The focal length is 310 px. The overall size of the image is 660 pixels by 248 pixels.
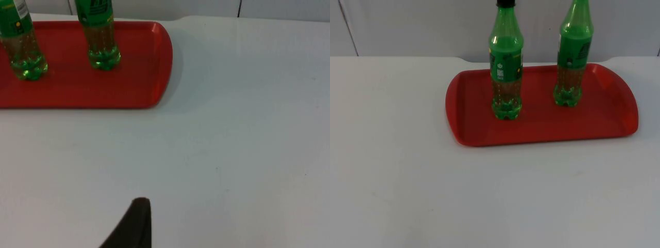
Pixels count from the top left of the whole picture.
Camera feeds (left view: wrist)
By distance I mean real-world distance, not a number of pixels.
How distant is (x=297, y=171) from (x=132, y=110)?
27.8 centimetres

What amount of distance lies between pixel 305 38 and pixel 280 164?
0.345 meters

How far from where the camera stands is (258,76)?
1.947ft

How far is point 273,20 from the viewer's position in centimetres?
71.8

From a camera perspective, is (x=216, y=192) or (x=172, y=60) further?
(x=172, y=60)

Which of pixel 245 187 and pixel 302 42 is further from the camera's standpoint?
pixel 302 42

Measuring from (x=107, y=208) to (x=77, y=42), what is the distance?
0.396 meters

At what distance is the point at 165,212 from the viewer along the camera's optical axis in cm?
41.9

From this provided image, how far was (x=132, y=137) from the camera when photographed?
1.649 feet

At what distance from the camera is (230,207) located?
0.423 metres

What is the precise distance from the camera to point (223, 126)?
0.515 meters

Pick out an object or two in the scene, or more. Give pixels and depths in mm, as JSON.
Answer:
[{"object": "tray", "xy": [155, 57], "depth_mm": 628}]

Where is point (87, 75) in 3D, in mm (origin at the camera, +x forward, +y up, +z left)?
(598, 110, 146)

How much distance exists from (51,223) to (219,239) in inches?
8.50

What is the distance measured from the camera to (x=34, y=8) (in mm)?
770

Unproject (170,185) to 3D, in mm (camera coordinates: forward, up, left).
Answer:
(446, -74, -9)

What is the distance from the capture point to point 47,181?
1.482 ft

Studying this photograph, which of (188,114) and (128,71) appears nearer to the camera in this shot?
(188,114)
